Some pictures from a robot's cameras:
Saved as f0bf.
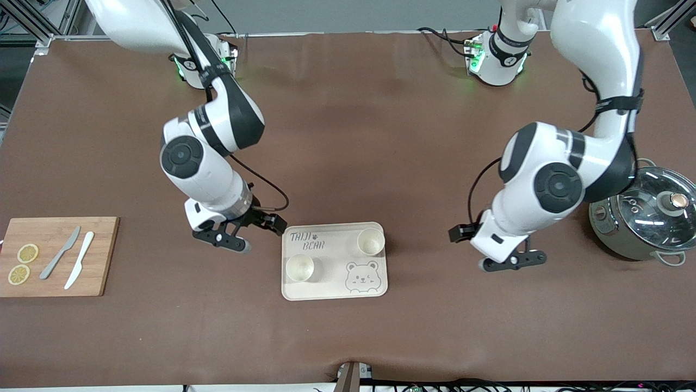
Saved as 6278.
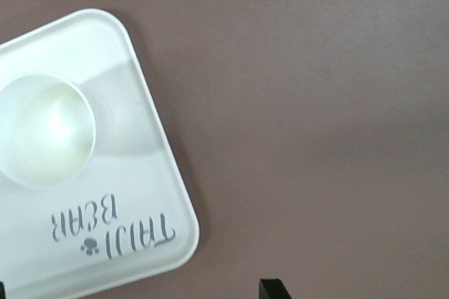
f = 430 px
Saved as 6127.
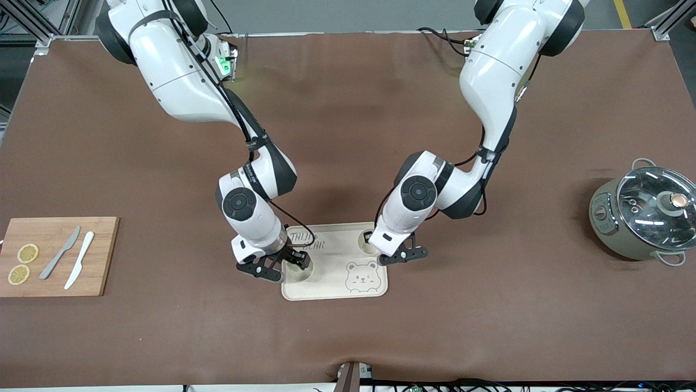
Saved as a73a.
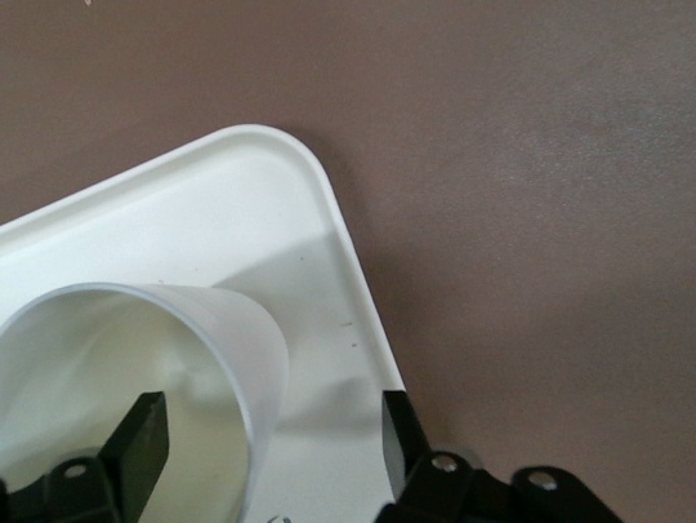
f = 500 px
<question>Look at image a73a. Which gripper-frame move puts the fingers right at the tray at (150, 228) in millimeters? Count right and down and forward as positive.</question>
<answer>-53, -54, +50</answer>
